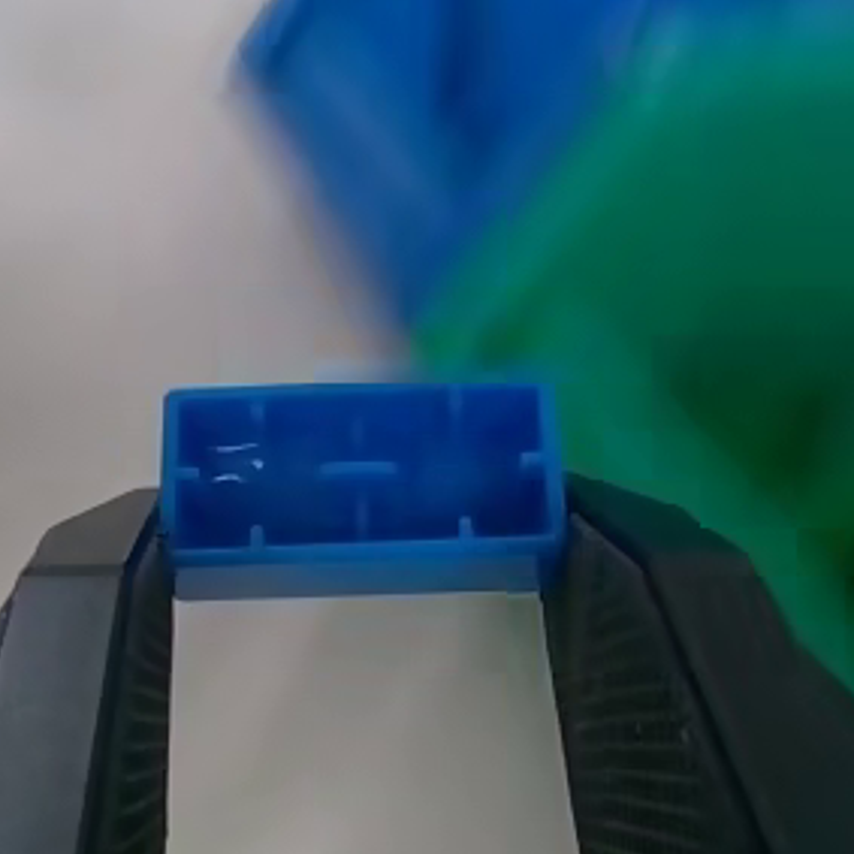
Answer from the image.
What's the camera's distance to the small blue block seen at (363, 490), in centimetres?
roughly 9.7 cm
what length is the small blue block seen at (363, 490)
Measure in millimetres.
roughly 32 mm
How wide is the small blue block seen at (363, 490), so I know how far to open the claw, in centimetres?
roughly 1.7 cm
